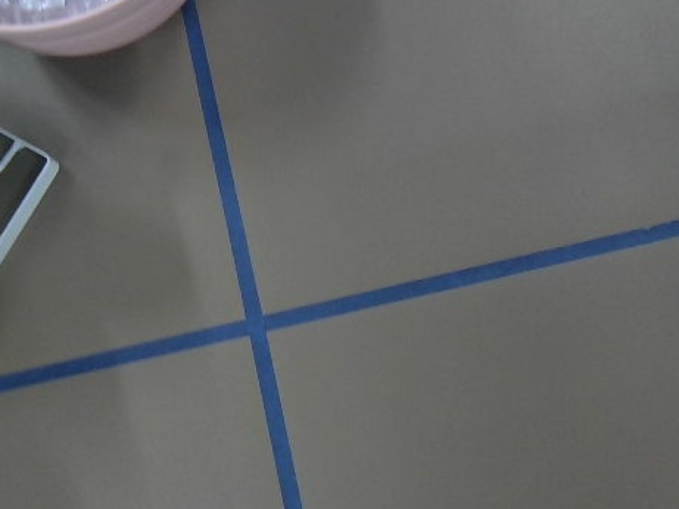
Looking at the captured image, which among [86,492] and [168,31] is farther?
[168,31]

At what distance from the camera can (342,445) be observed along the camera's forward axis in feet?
1.262

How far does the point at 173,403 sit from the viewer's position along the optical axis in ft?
1.281

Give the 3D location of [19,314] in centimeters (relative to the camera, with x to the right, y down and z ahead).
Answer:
(-18.9, 3.5, 40.1)

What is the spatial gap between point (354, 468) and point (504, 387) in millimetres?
95

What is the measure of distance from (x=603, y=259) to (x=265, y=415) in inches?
8.36

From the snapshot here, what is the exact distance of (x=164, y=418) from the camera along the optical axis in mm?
389

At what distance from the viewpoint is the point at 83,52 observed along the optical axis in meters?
0.379

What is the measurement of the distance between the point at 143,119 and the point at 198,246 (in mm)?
88

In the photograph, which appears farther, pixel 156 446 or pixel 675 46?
pixel 675 46

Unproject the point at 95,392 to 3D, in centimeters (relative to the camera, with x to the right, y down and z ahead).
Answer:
(-14.1, 7.9, 39.2)

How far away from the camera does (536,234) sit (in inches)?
15.80

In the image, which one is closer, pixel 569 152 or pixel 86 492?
pixel 86 492

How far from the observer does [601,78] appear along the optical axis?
0.416 m

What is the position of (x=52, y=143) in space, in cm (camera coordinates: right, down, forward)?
(-17.7, -6.9, 41.8)

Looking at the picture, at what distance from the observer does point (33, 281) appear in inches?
15.89

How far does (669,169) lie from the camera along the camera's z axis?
15.96 inches

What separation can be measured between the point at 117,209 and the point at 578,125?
0.281m

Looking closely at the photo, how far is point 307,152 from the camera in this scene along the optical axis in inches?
16.26

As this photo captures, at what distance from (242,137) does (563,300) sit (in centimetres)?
21.2

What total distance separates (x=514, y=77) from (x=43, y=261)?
30.5cm
